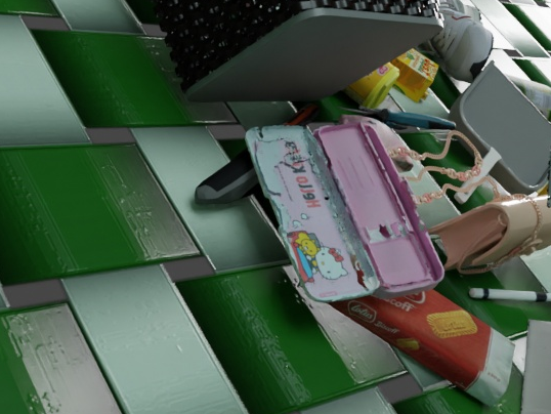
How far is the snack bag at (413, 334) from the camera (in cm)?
91.4
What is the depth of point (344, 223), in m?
0.889
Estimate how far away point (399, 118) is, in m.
1.138
